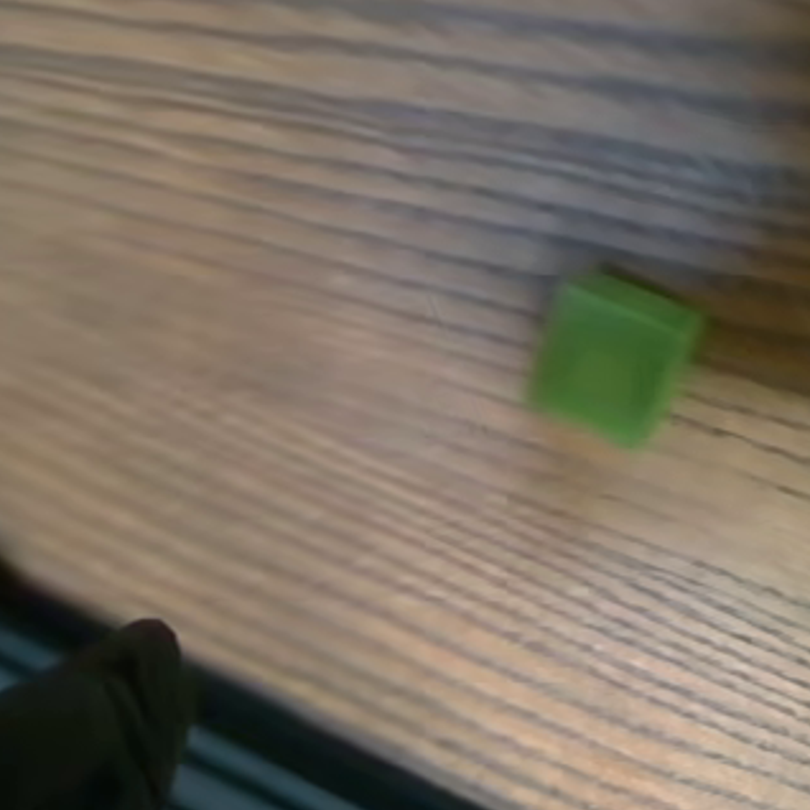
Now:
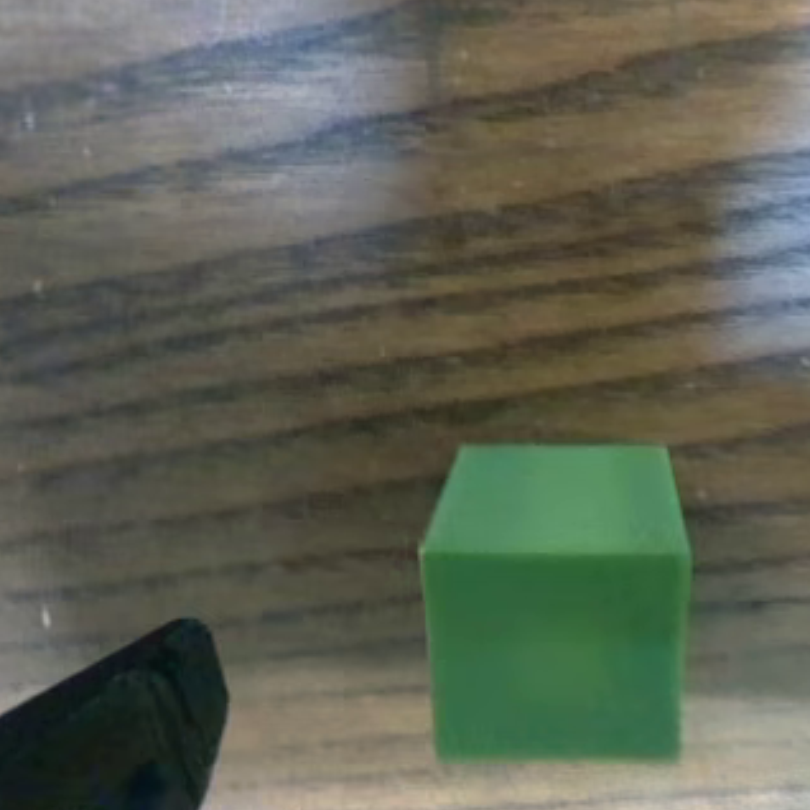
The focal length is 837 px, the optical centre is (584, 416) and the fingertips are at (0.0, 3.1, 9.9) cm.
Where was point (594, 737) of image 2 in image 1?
[602, 414]
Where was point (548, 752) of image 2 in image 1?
[576, 412]
